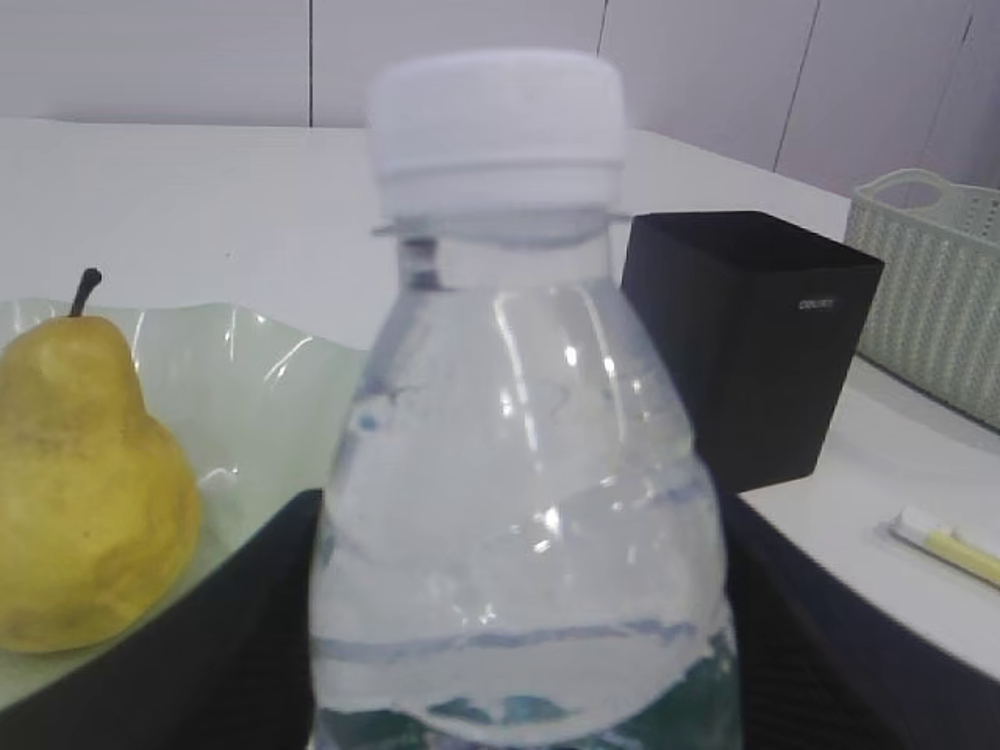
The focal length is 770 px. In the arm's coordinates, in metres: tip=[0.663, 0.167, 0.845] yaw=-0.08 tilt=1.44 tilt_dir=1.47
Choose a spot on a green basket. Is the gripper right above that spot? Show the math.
Green basket: pixel (939, 280)
Where the gripper would land: (514, 553)
Offset right in the image ≈ 0.250 m
Offset up in the image ≈ 0.308 m
Image right, in the arm's axes = (cos(yaw), sin(yaw)) = (cos(-0.08), sin(-0.08)) = (0.997, -0.080)
Image up, in the arm's axes = (-sin(yaw), cos(yaw)) = (0.080, 0.997)
Move = offset right × image right + offset up × image up = 0.250 × (0.997, -0.080) + 0.308 × (0.080, 0.997) = (0.274, 0.287) m
New position = tip + move = (0.663, 0.167) + (0.274, 0.287) = (0.937, 0.454) m
Distance to move = √(0.274² + 0.287²) = 0.397 m
Lined up (within 0.02 m)? 0.397 ≥ 0.02, so no
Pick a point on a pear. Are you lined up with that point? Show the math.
Pear: pixel (86, 485)
Where the gripper would land: (514, 553)
Offset right in the image ≈ -0.103 m
Offset up in the image ≈ 0.070 m
Image right, in the arm's axes = (cos(yaw), sin(yaw)) = (cos(-0.08), sin(-0.08)) = (0.997, -0.080)
Image up, in the arm's axes = (-sin(yaw), cos(yaw)) = (0.080, 0.997)
Move = offset right × image right + offset up × image up = -0.103 × (0.997, -0.080) + 0.070 × (0.080, 0.997) = (-0.097, 0.078) m
New position = tip + move = (0.663, 0.167) + (-0.097, 0.078) = (0.566, 0.245) m
Distance to move = √((-0.097)² + 0.078²) = 0.124 m
Lined up (within 0.02 m)? 0.124 ≥ 0.02, so no
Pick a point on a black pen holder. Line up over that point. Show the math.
Black pen holder: pixel (750, 342)
Where the gripper would land: (514, 553)
Offset right in the image ≈ 0.100 m
Offset up in the image ≈ 0.171 m
Image right, in the arm's axes = (cos(yaw), sin(yaw)) = (cos(-0.08), sin(-0.08)) = (0.997, -0.080)
Image up, in the arm's axes = (-sin(yaw), cos(yaw)) = (0.080, 0.997)
Move = offset right × image right + offset up × image up = 0.100 × (0.997, -0.080) + 0.171 × (0.080, 0.997) = (0.113, 0.162) m
New position = tip + move = (0.663, 0.167) + (0.113, 0.162) = (0.776, 0.329) m
Distance to move = √(0.113² + 0.162²) = 0.198 m
Already lined up (within 0.02 m)? 0.198 ≥ 0.02, so no
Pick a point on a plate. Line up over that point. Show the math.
Plate: pixel (250, 361)
Where the gripper would land: (514, 553)
Offset right in the image ≈ -0.091 m
Offset up in the image ≈ 0.173 m
Image right, in the arm's axes = (cos(yaw), sin(yaw)) = (cos(-0.08), sin(-0.08)) = (0.997, -0.080)
Image up, in the arm's axes = (-sin(yaw), cos(yaw)) = (0.080, 0.997)
Move = offset right × image right + offset up × image up = -0.091 × (0.997, -0.080) + 0.173 × (0.080, 0.997) = (-0.077, 0.180) m
New position = tip + move = (0.663, 0.167) + (-0.077, 0.180) = (0.586, 0.347) m
Distance to move = √((-0.077)² + 0.180²) = 0.196 m
Already lined up (within 0.02 m)? 0.196 ≥ 0.02, so no
